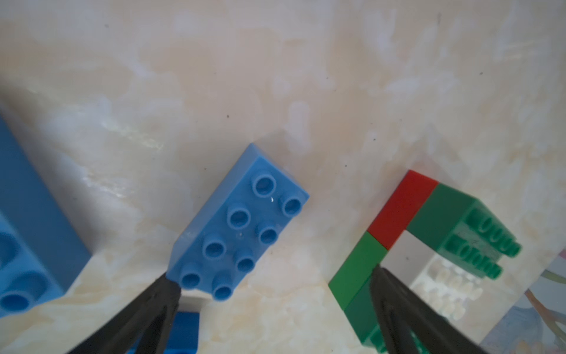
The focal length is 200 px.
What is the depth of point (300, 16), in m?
0.084
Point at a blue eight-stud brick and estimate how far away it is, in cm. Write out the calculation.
Location: (238, 227)
Endpoints: (190, 288), (281, 169)
Apparent size = √((281 - 190)² + (288 - 169)²) = 150 px
Physical size ≈ 6.0 cm
Distance = focal length · physical size / apparent size = 200 · 6.0 / 150 = 8.0 cm
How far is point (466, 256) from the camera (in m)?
0.110
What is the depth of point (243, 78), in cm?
8.5
